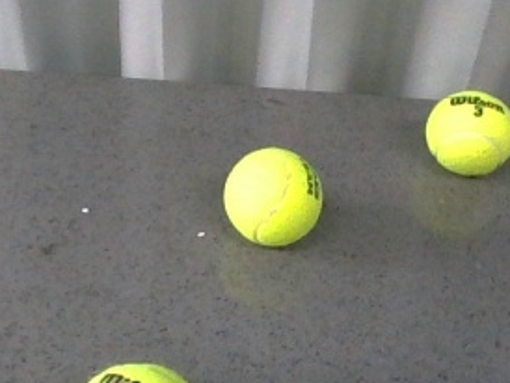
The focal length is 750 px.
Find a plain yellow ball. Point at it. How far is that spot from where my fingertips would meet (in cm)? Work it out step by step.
Where the fingertips would meet: at (269, 280), depth ≈ 10.2 cm
Plain yellow ball: at (471, 131), depth ≈ 57.8 cm
Forward = object depth - fingertip depth = 57.8 - 10.2 = 47.6 cm
Right of the fingertips ≈ 20.0 cm
Down from the fingertips ≈ -1.6 cm
Distance = √(forward² + right² + down²) = √(47.6² + 20.0² + (-1.6)²) = 51.7 cm
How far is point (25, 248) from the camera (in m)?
0.507
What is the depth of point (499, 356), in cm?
44.6
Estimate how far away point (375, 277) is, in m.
0.500
